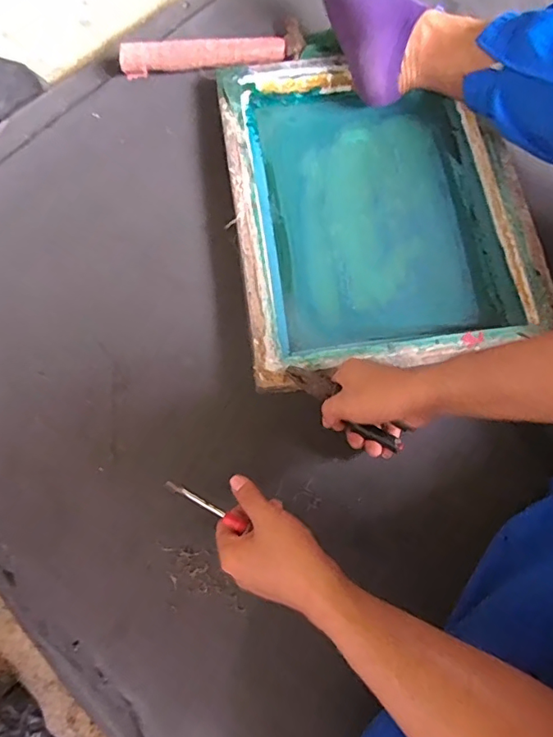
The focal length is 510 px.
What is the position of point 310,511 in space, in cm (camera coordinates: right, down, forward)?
(3.7, 15.5, 55.1)

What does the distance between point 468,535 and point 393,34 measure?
60.1 centimetres

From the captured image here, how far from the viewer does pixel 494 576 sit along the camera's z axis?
49.7 cm

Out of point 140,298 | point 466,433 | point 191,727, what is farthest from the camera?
point 140,298

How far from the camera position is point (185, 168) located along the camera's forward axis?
692 millimetres

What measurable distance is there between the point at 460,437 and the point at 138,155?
551 mm

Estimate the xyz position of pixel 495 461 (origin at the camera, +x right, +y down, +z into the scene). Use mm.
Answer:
(238, 101, 553)

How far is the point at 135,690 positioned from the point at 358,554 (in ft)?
0.825

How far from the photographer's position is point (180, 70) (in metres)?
0.720

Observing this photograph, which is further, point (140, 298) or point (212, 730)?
point (140, 298)

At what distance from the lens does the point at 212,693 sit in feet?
1.611

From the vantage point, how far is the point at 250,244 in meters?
0.625

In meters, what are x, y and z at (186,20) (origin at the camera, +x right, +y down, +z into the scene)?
(-0.131, -0.508, 0.765)

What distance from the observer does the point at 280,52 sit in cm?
72.9

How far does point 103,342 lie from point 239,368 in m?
0.166

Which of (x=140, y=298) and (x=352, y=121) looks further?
(x=352, y=121)

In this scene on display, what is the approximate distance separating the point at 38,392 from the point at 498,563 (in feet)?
1.724

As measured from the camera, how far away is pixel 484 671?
1.177 ft

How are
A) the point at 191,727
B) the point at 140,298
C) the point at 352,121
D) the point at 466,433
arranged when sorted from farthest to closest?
1. the point at 352,121
2. the point at 140,298
3. the point at 466,433
4. the point at 191,727

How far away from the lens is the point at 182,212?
671mm

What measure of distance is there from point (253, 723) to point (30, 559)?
0.890 ft

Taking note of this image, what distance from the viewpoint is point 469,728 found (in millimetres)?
329

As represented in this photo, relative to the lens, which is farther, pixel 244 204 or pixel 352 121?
pixel 352 121
